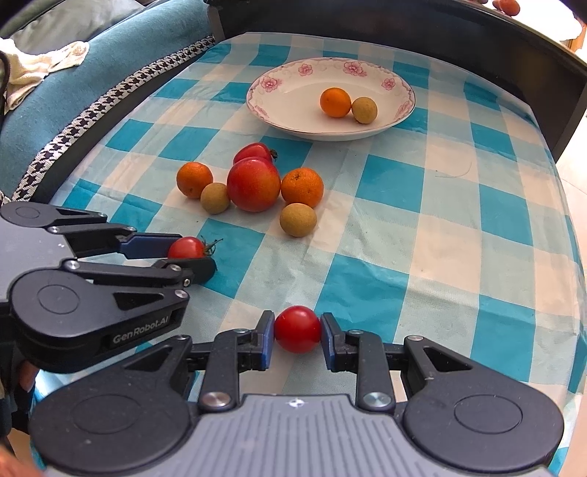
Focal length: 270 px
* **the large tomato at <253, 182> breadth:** 4 centimeters
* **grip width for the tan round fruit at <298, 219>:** 3 centimeters
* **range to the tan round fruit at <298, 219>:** 19 centimeters
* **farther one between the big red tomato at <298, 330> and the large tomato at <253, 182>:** the large tomato
